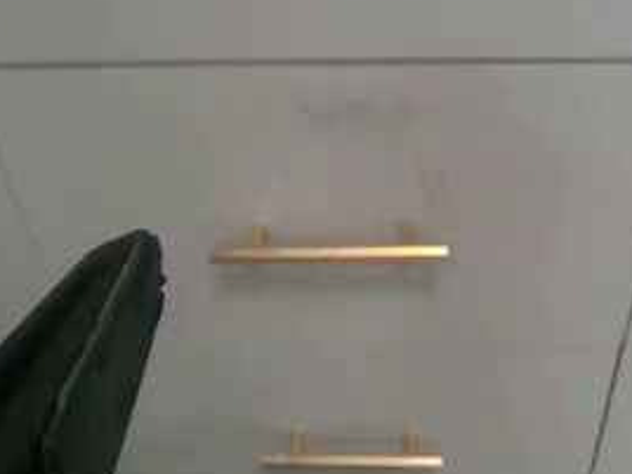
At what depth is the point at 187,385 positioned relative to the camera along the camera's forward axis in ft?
2.106

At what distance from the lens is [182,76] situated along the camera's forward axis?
1.485 feet

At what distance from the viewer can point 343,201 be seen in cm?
50.2

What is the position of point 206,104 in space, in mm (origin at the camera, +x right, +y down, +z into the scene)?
(-62, -76, 463)

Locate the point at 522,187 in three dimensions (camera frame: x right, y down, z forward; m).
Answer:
(0.132, -0.032, 0.484)

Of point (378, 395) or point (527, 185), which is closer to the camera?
point (527, 185)

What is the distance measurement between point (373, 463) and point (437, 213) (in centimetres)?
26.0

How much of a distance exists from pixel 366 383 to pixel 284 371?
67mm

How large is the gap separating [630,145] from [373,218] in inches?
6.60

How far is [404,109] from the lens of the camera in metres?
0.455

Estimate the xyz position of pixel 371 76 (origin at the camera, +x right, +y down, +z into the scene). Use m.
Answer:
(0.032, -0.091, 0.443)

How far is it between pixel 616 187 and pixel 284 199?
0.697 ft

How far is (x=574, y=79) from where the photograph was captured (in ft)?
1.419

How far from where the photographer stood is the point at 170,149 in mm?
487

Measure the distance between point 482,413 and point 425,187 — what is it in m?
0.242

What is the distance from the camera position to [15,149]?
0.495 m

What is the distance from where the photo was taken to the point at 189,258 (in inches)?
21.40

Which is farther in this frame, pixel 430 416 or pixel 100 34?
pixel 430 416

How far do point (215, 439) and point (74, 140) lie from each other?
32.0cm

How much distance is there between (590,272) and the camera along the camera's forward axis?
526 millimetres
